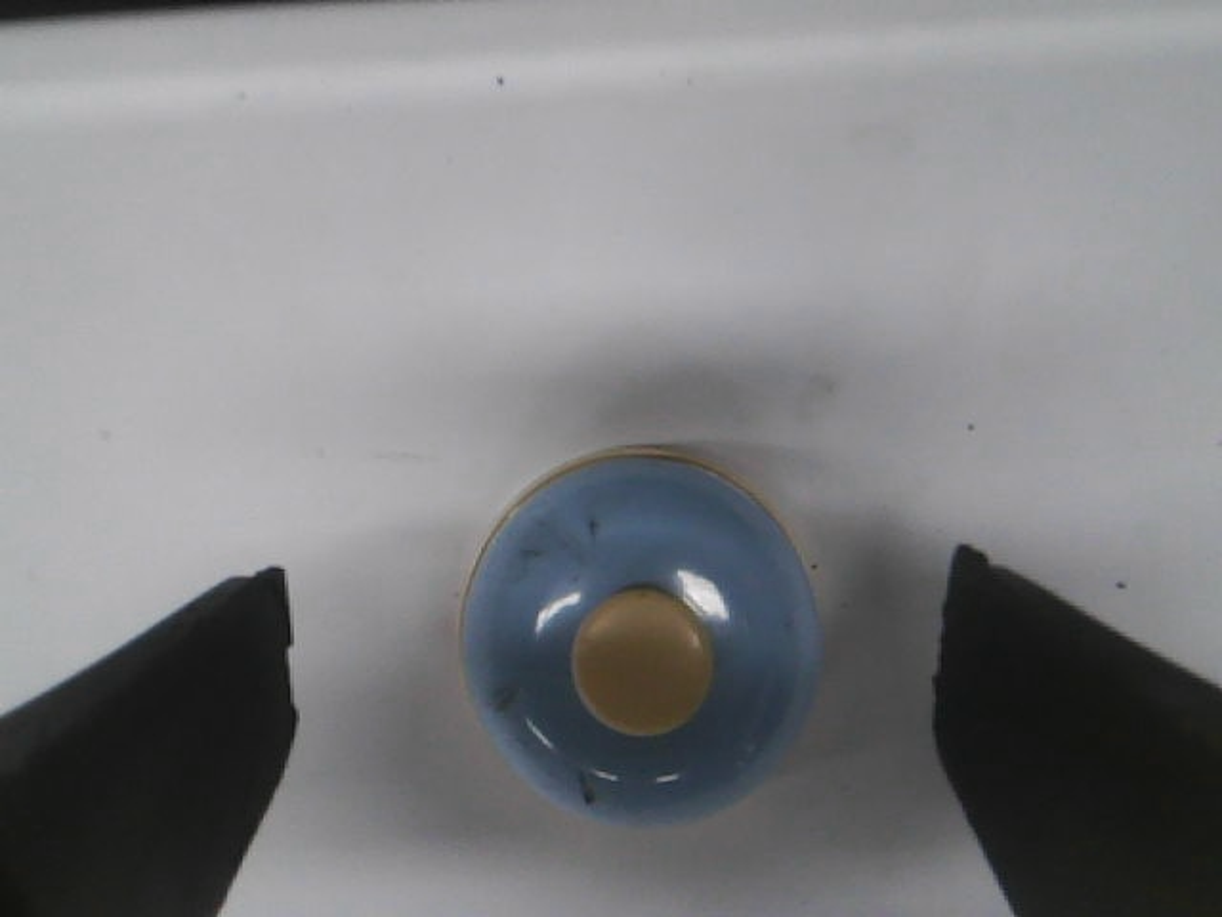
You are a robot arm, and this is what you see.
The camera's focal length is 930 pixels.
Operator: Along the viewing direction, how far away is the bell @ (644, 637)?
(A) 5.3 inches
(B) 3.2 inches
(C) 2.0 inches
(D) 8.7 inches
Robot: A
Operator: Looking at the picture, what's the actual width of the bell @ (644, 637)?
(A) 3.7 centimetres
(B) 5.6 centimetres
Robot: B
